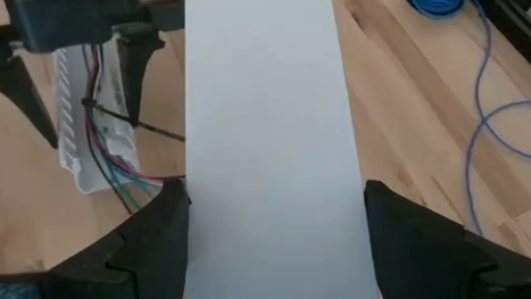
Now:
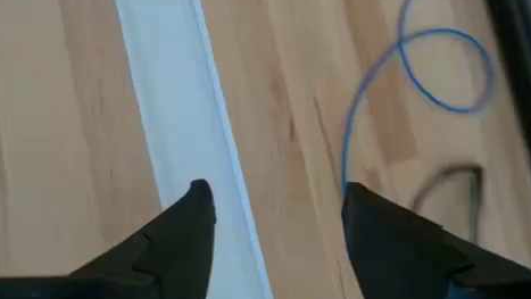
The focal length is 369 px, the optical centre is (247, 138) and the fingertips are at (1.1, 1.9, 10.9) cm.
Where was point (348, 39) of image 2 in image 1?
[442, 128]
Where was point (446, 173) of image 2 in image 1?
out of view
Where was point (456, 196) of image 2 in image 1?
out of view
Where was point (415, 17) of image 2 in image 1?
[487, 99]
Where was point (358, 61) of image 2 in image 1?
[456, 142]
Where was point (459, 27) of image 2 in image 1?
[528, 98]
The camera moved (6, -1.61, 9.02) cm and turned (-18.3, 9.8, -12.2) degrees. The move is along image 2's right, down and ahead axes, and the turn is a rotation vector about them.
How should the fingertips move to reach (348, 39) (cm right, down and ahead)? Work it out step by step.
In image 1: (442, 128)
Lens distortion: small
With the camera's turn undone = (442, 128) rotated by (18.3, -9.8, 12.2) degrees = (384, 46)
Shift in x = 384 − 348 = 36 px
Pixels from centre = 384 − 247 = 137 px
Depth = (focal length × move right − pixels from centre × move ahead) / shift = (369 × 6 − 137 × 9.02) / 36 = (2214 − 1235.74) / 36 = 978.26 / 36 = 27.2 cm
Right of the camera = (x − centre x) × depth / focal length = (348 − 247) × 27.2 / 369 = 7.4 cm
Down from the camera = (y − centre y) × depth / focal length = (39 − 138) × 27.2 / 369 = -7.3 cm
From the fingertips = (right, down, depth) − fingertips = (7.4, -7.3, 27.2) − (1.1, 1.9, 10.9) = (6.3, -9.2, 16.3) cm
Is that point where the fingertips would close? no
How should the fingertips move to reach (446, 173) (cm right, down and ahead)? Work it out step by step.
In image 1: out of view, so can't triangulate
Depth ≈ 26.8 cm
Right of the camera ≈ 14.6 cm
Down from the camera ≈ 2.6 cm
From the fingertips = (right, down, depth) − fingertips = (14.6, 2.6, 26.8) − (1.1, 1.9, 10.9) = (13.5, 0.7, 15.9) cm
Is that point where the fingertips would close? no
